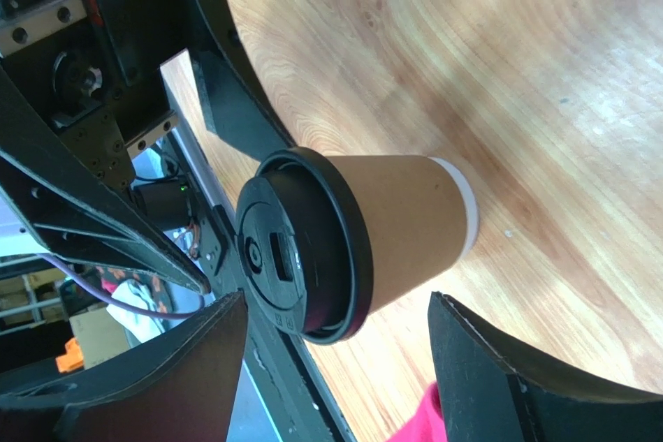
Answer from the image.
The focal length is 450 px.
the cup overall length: 4.5 inches
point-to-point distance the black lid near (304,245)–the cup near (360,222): 0.9 inches
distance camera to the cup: 6.9 inches
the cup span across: 3.1 inches
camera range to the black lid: 6.8 inches
